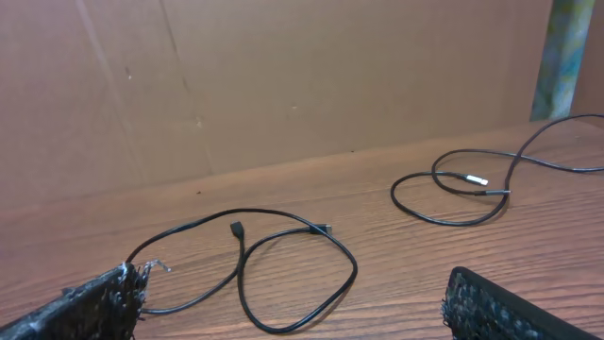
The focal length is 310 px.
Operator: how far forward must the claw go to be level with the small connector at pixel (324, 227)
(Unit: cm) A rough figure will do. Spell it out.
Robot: twenty-seven centimetres
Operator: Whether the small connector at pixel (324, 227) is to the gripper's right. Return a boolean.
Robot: true
